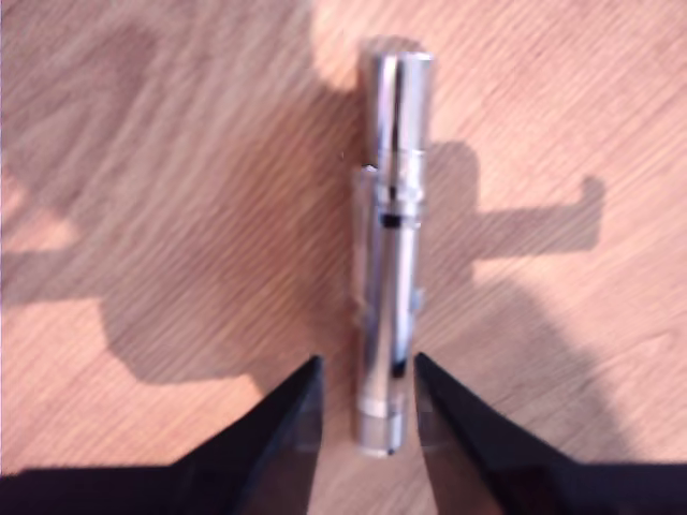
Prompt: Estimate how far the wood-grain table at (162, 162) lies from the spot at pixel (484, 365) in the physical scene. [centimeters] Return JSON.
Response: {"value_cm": 11}

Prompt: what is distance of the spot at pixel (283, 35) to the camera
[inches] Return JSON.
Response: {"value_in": 5}

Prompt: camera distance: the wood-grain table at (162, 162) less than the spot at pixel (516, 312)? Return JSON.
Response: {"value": true}

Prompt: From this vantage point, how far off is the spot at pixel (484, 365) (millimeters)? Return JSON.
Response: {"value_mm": 157}

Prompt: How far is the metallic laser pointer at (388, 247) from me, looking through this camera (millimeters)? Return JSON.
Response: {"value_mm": 130}

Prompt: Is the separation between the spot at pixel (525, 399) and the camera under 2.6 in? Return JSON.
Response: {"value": false}

